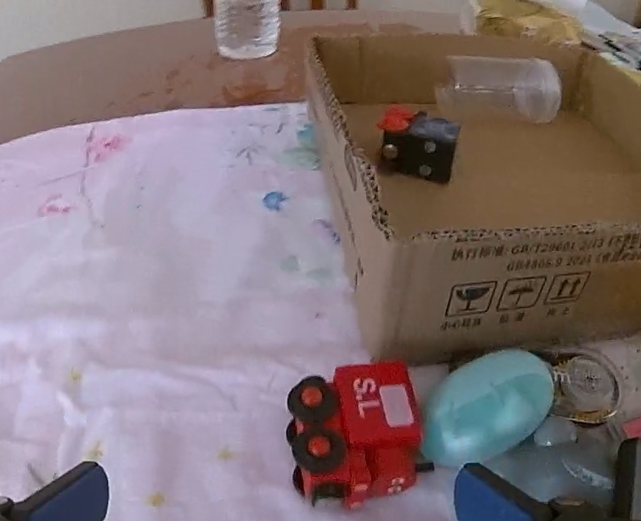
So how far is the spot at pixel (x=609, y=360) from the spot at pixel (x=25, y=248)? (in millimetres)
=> 333 mm
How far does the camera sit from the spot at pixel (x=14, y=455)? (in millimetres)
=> 189 mm
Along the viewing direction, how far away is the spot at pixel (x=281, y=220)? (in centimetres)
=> 31 cm
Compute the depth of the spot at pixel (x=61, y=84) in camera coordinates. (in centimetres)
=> 49 cm
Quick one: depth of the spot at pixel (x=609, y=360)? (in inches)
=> 9 in
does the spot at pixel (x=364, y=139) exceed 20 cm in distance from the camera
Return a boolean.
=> True
